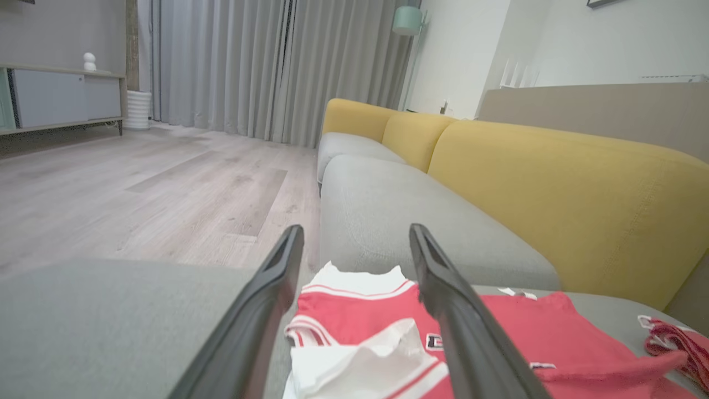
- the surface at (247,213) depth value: 135.5cm.
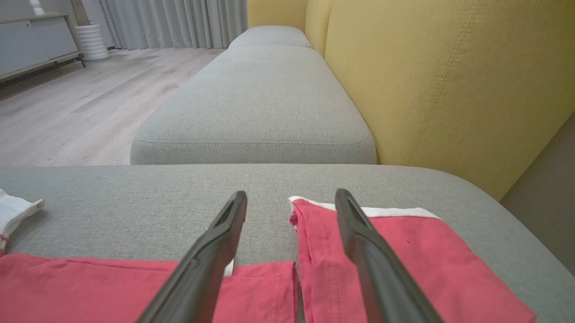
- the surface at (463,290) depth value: 15.9cm.
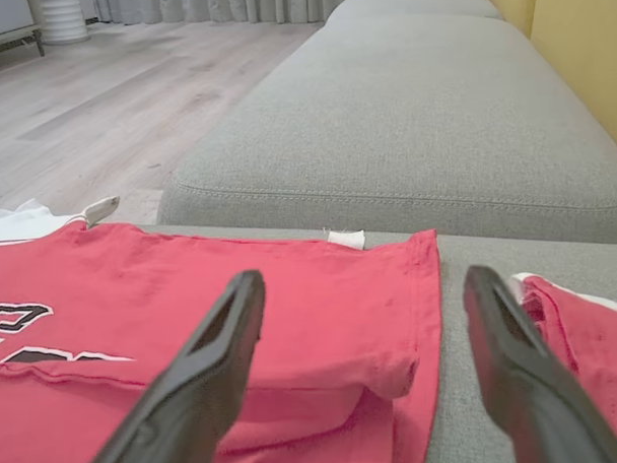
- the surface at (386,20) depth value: 121.1cm.
